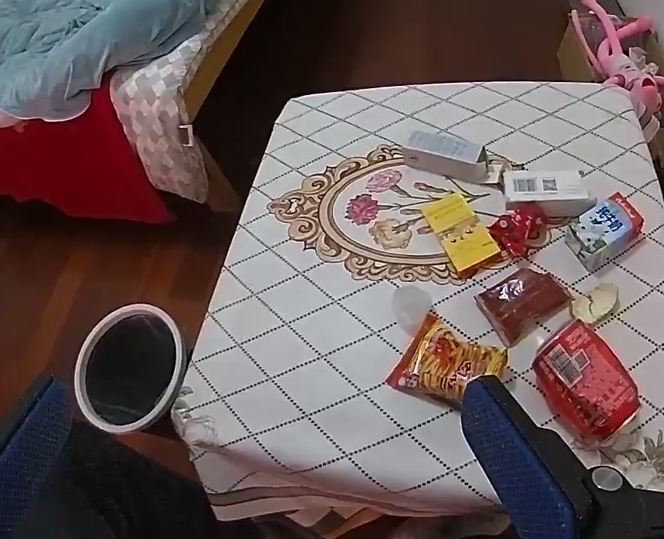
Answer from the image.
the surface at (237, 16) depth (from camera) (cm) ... 112.3
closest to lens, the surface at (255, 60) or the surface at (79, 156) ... surface at (79, 156)
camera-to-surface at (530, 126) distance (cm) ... 59.3
